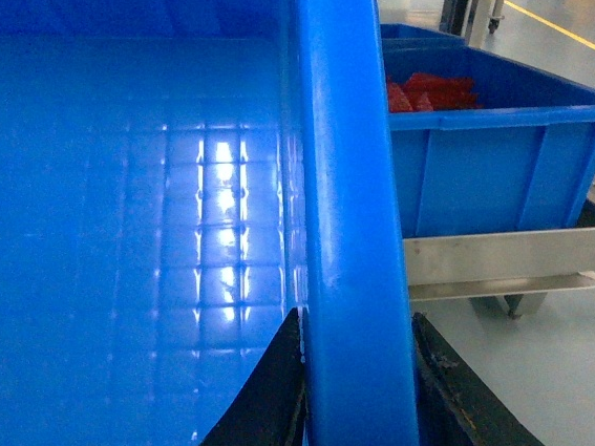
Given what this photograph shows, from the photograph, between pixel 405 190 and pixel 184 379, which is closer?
pixel 184 379

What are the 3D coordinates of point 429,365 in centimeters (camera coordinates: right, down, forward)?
(2.4, 2.6, 7.6)

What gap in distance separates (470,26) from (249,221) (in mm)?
1225

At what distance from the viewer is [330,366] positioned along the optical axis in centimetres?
6.8

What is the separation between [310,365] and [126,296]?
0.567ft

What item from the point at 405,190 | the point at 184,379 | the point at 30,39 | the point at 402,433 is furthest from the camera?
the point at 405,190

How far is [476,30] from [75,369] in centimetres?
133.8

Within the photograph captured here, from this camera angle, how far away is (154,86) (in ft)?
0.821

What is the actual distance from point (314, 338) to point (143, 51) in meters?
0.247

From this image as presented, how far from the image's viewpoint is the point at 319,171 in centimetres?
7.8

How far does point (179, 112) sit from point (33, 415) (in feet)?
0.563

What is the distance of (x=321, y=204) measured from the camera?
7.6 centimetres

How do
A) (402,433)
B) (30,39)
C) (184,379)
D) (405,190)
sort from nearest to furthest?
(402,433)
(184,379)
(30,39)
(405,190)

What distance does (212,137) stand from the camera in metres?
0.243

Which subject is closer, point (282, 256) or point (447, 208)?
point (282, 256)

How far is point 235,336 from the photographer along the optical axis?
214 millimetres

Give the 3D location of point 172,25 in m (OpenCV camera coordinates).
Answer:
(-0.078, -0.123, 0.262)

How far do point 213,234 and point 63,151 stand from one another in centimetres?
9.9

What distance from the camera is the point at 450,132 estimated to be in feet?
1.494

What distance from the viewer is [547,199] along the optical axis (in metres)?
0.518

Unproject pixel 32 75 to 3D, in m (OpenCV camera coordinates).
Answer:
(-0.158, -0.088, 0.253)

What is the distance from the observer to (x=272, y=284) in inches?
8.74
